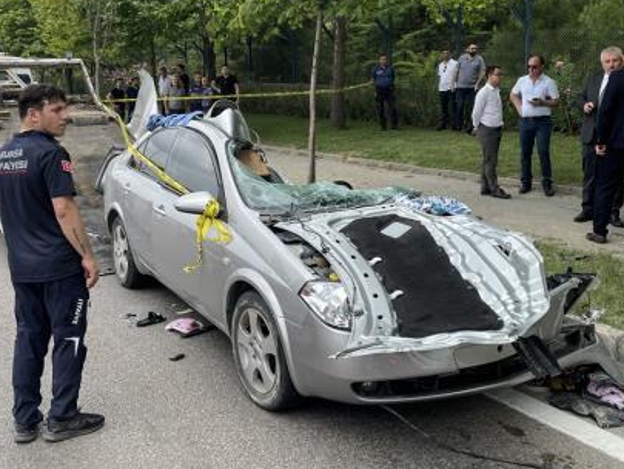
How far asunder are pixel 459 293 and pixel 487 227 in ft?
2.78

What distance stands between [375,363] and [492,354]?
0.59 m

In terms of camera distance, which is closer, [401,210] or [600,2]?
[401,210]

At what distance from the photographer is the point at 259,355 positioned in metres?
4.24

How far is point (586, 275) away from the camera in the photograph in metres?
4.32

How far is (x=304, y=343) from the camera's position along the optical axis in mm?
3766

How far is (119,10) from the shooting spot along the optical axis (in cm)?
2009

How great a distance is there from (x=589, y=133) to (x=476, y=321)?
5368 millimetres

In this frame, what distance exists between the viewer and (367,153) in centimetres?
1405

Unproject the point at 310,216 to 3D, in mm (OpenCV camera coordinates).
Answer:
(-10, -108, 4554)

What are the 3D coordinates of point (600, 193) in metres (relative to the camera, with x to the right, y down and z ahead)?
(2.85, -0.40, 7.46)

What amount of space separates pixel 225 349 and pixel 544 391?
2.13 m

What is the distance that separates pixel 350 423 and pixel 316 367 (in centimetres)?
52

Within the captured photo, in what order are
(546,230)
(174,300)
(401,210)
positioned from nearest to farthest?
(401,210), (174,300), (546,230)

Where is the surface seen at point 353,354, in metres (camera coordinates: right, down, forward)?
(0.20, 0.56, 3.53)

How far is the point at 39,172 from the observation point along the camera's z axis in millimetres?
3748

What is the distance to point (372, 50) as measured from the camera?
24.3 m

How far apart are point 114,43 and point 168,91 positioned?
2.42 meters

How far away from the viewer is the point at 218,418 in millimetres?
4165

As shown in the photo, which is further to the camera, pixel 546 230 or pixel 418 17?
pixel 418 17

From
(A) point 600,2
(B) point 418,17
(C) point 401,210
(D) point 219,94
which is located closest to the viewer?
(C) point 401,210

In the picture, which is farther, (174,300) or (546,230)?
(546,230)

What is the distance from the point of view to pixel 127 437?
3988 millimetres
